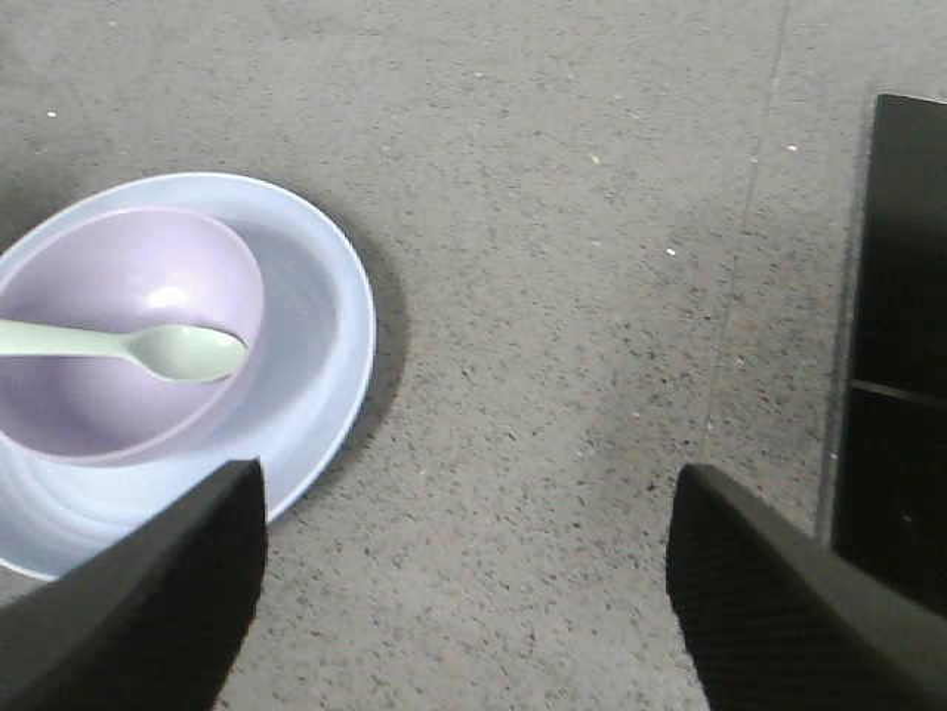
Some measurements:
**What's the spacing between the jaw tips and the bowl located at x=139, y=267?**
32.4 cm

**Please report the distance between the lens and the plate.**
34.6 cm

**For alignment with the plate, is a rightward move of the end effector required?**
nope

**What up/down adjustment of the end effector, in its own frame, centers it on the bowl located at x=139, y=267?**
down: 3.5 cm

